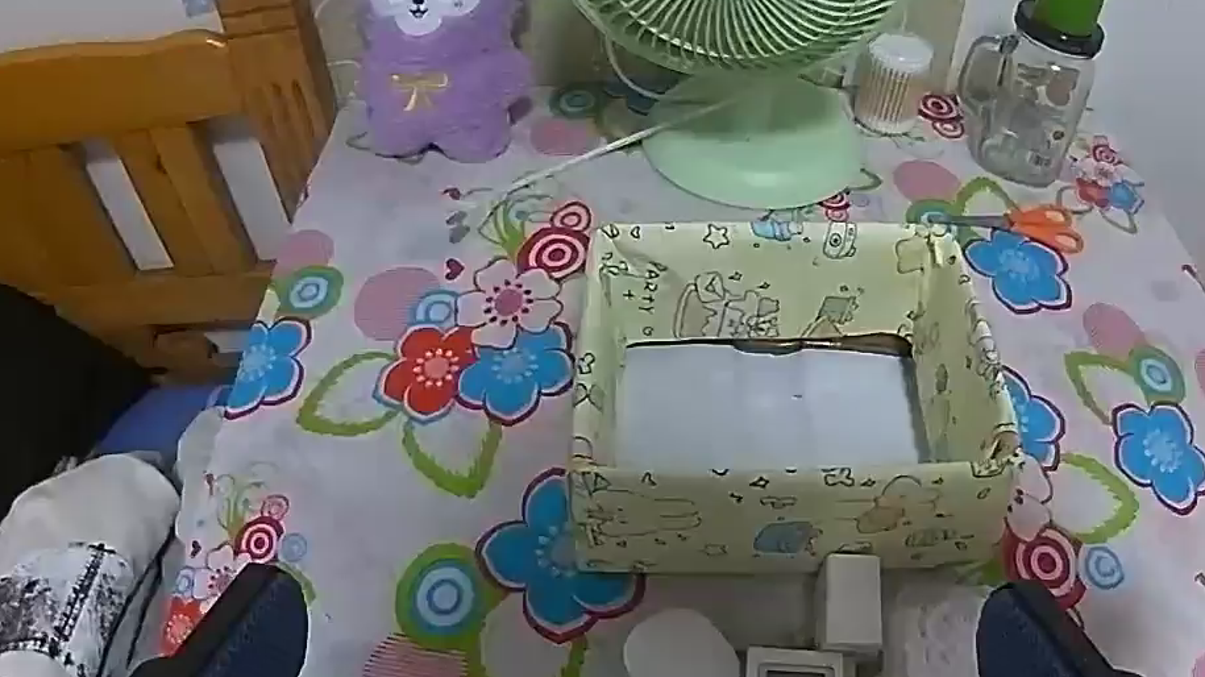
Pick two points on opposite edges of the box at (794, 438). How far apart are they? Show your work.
Actual span: about 17.6 cm
Opposite edges: (794, 225), (794, 572)
Span in pixels = 572 - 225 = 347 px
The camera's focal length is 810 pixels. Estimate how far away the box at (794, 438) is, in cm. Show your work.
Distance from the camera = focal length * actual span / span in pixels = 810 * 17.6 / 347 = 41.1 cm
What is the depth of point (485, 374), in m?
0.48
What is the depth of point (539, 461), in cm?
43.8
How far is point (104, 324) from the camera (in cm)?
83.0
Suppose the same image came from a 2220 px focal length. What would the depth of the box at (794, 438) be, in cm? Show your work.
Distance from the camera = focal length * actual span / span in pixels = 2220 * 17.6 / 347 = 112.6 cm
